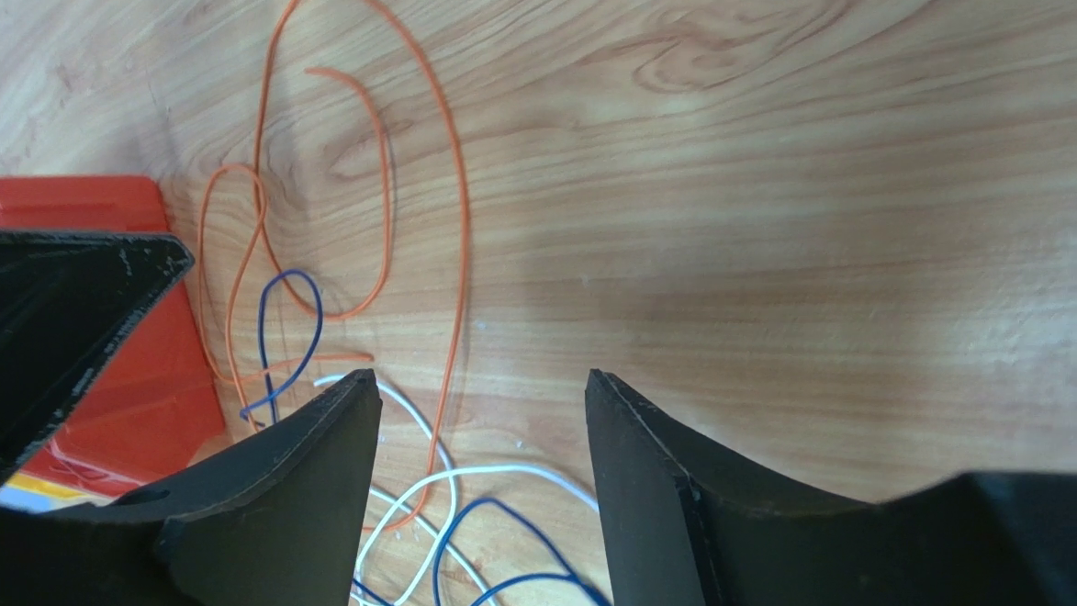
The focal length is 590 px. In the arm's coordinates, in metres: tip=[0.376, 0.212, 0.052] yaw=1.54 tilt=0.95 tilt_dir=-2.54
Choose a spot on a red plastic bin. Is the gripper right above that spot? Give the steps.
Red plastic bin: at (140, 424)
Going straight down, the gripper lands at: (556, 360)
Error right in the image ≈ -0.212 m
Error up in the image ≈ -0.057 m
Image right, in the arm's axes = (cos(yaw), sin(yaw)) = (cos(1.54), sin(1.54)) = (0.031, 1.000)
Image up, in the arm's axes = (-sin(yaw), cos(yaw)) = (-1.000, 0.031)
Move = error right * image right + error up * image up = -0.212 * (0.031, 1.000) + (-0.057) * (-1.000, 0.031) = (0.050, -0.214) m
Goal = tip + move = (0.376, 0.212) + (0.050, -0.214) = (0.426, -0.002) m
Length of the move = sqrt(0.050^2 + (-0.214)^2) = 0.220 m
Lined up (within 0.02 m)? 0.220 >= 0.02, so no
